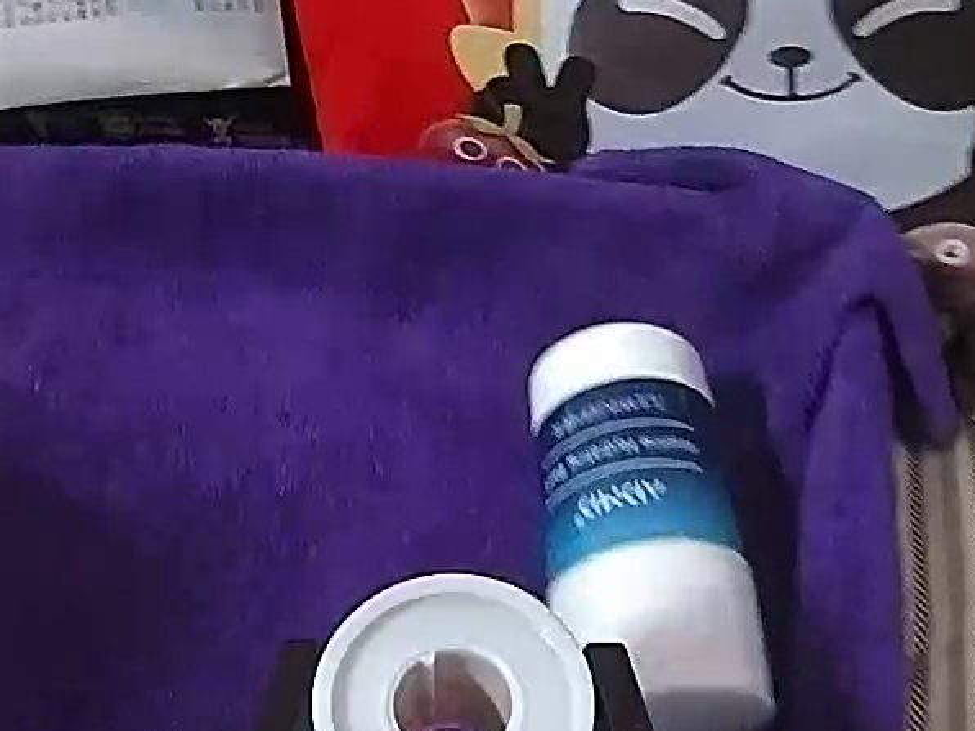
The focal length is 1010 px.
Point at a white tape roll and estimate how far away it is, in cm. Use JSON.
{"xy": [445, 723], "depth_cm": 10.5}
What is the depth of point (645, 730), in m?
0.093
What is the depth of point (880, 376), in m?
0.181
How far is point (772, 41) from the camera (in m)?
0.189
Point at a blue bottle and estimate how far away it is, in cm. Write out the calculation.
Position in the image: (643, 532)
Edge pixels: (543, 564), (737, 518)
Size in the image = √((737 - 543)² + (564 - 518)²) = 199 px
Physical size ≈ 3.4 cm
Distance from the camera = focal length · physical size / size in the image = 1010 · 3.4 / 199 = 17.3 cm
